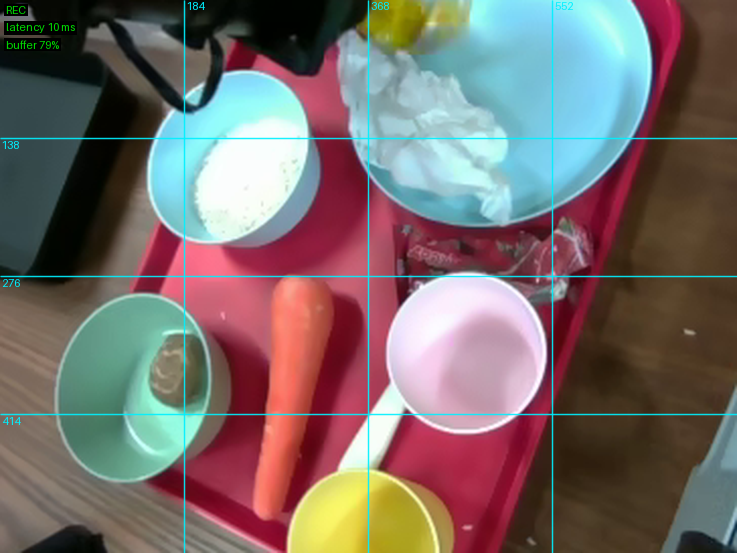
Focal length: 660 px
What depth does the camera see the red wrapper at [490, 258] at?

Relative to the camera, the red wrapper at [490, 258] sits at a depth of 38.0cm.

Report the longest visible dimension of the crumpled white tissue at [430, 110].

Tip to tip, the crumpled white tissue at [430, 110] measures about 11.0cm.

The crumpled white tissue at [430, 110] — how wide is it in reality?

The crumpled white tissue at [430, 110] is approximately 6.9cm in width.

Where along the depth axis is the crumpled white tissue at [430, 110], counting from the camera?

The estimated depth of the crumpled white tissue at [430, 110] from the camera is 39.5cm.

